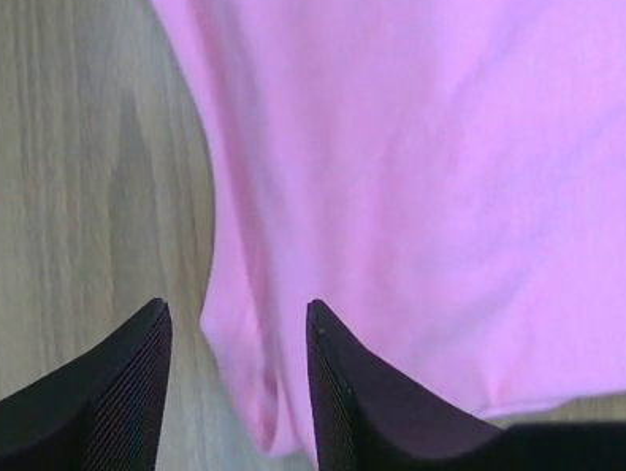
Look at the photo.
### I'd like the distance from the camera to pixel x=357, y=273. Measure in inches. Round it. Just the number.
8

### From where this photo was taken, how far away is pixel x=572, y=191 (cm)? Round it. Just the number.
20

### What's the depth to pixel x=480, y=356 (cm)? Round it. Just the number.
21

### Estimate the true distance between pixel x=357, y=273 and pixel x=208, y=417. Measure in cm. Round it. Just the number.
8

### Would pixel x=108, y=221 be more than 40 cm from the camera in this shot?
Nope.

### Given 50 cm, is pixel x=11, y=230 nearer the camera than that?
Yep.

